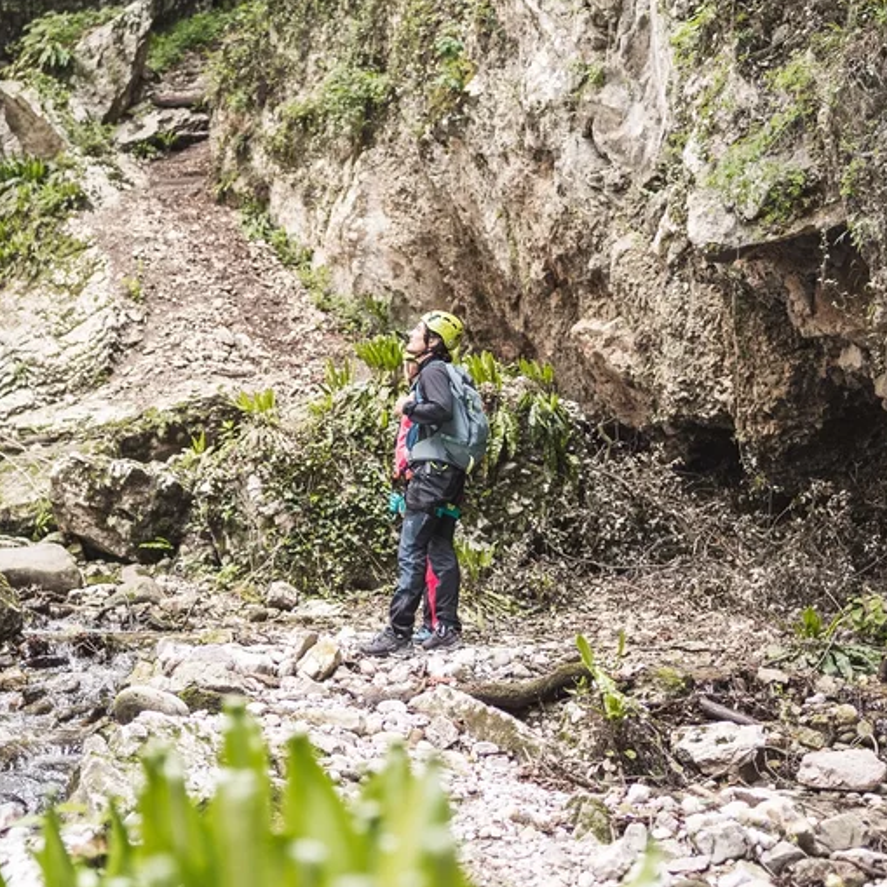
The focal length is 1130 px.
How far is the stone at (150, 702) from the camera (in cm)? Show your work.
Endpoints: (111, 713), (186, 704)
True span ~ 35.2 cm
Apparent span = sqrt((186 - 111)**2 + (713 - 704)**2) = 76 px
Distance = focal length * true span / apparent span = 1130 * 35.2 / 76 = 523.4 cm
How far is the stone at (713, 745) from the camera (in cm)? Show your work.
Endpoints: (674, 755), (765, 736)
True span ~ 37.5 cm
Apparent span = sqrt((765 - 674)**2 + (755 - 736)**2) = 93 px
Distance = focal length * true span / apparent span = 1130 * 37.5 / 93 = 455.6 cm
